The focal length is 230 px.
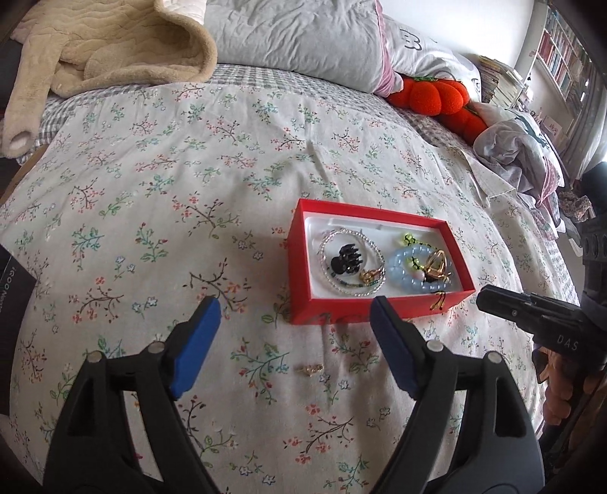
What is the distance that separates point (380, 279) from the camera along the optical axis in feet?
0.611

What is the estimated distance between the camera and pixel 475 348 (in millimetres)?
197

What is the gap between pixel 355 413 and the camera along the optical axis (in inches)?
5.92

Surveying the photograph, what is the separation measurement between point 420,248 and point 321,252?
103mm

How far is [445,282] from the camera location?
0.190 metres

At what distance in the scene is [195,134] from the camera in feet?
1.097

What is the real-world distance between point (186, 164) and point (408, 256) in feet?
0.916

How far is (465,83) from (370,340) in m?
1.027

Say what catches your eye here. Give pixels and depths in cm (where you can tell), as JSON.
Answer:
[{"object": "clear bead bracelet", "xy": [374, 250]}, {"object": "orange plush", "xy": [433, 95], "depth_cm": 58.0}, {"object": "red box", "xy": [341, 310], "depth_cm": 16.1}]

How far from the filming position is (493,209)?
41.3 cm

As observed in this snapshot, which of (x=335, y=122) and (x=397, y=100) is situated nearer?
(x=335, y=122)

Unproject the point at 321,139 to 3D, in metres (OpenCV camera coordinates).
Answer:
(0.051, -0.179, 0.388)

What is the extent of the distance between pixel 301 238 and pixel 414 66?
87.6 cm

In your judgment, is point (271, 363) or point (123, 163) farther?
point (123, 163)

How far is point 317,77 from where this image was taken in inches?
23.54

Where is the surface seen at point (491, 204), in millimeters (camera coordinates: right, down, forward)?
(486, -87, 417)

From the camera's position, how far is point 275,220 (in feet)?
0.805

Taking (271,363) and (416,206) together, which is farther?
(416,206)
